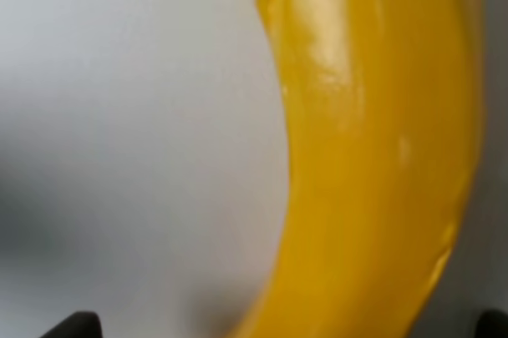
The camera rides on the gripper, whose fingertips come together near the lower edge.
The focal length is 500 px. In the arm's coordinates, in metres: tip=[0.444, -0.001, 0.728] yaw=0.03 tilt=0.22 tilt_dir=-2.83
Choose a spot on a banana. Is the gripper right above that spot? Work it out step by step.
Banana: at (379, 75)
Going straight down, the gripper lands at: (285, 333)
Gap right in the image ≈ 0.017 m
Gap up in the image ≈ 0.064 m
Image right, in the arm's axes = (cos(yaw), sin(yaw)) = (cos(0.03), sin(0.03)) = (1.000, 0.030)
Image up, in the arm's axes = (-sin(yaw), cos(yaw)) = (-0.030, 1.000)
Move = gap right × image right + gap up × image up = 0.017 × (1.000, 0.030) + 0.064 × (-0.030, 1.000) = (0.015, 0.065) m
Target = tip + move = (0.444, -0.001) + (0.015, 0.065) = (0.459, 0.064) m
Length of the move = √(0.015² + 0.065²) = 0.067 m
Lined up (within 0.02 m)? 0.067 ≥ 0.02, so no
